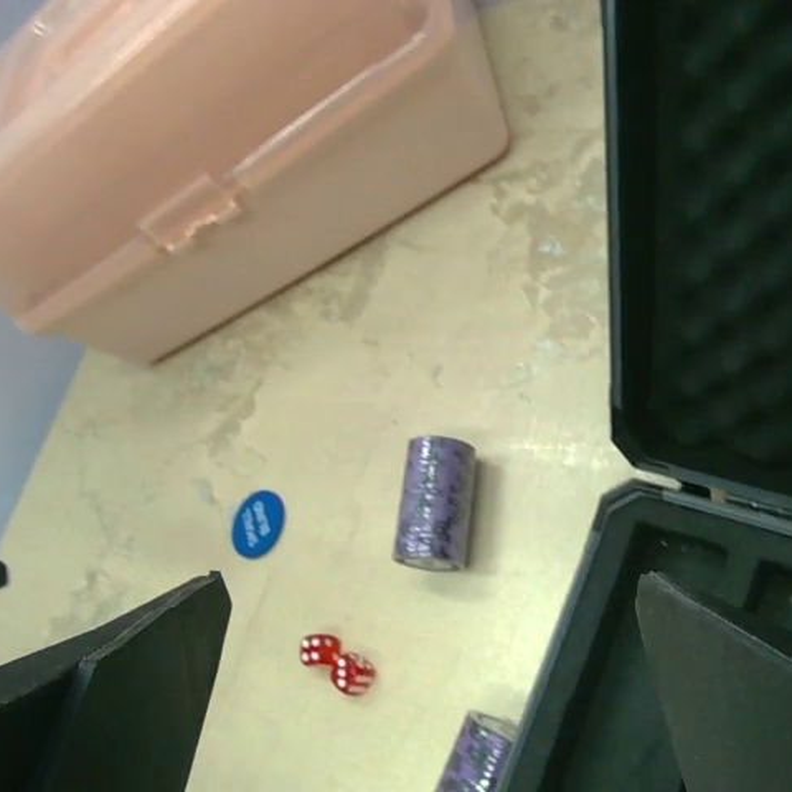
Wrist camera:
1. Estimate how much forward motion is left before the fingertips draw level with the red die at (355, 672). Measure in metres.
About 0.111 meters
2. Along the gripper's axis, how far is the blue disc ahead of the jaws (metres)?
About 0.236 meters
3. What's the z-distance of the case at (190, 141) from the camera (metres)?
About 0.454 meters
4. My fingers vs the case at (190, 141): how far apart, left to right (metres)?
Left 0.154 meters
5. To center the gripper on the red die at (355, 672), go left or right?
Left
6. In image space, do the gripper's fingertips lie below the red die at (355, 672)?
No
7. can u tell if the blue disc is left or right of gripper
Left
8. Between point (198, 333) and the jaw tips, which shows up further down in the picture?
The jaw tips
